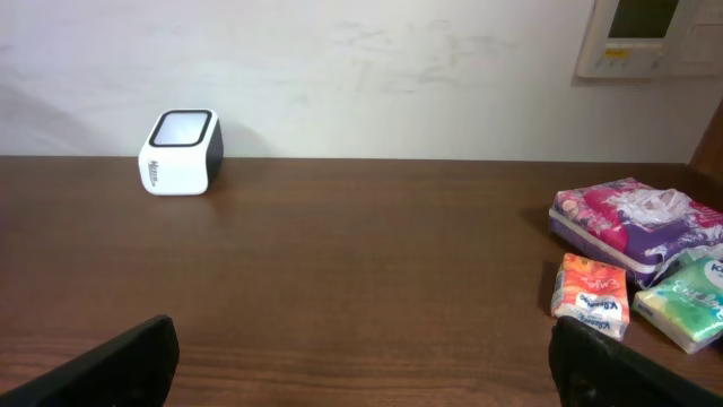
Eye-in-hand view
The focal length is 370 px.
Ignoring sideways offset, the packet at column 591, row 292 is ahead of the fingertips along the gripper's axis by 19.0 cm.
